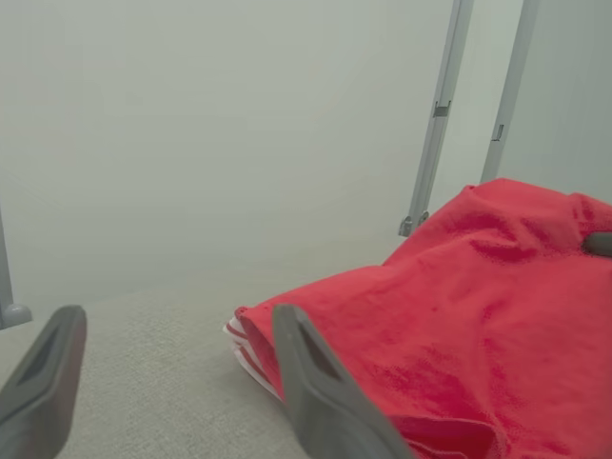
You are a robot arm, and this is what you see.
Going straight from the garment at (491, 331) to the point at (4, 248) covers 57.8 cm.
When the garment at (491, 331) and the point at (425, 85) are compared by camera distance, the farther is the point at (425, 85).
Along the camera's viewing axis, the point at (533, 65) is 103.0 cm out.
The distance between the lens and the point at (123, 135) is 65.1 cm.
